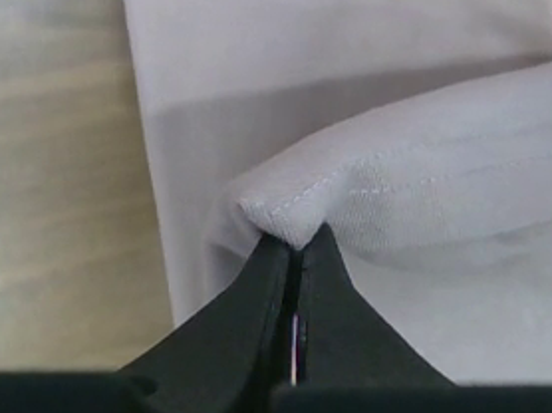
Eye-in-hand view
dist the surface at column 439, row 330 to the surface at column 227, row 376 (m) = 0.155
the surface at column 195, row 40 z distance from camera (m) = 0.199
the surface at column 30, row 151 depth value (m) = 0.201
est. distance the surface at column 374, row 60 to the surface at column 195, row 370 (m) = 0.144
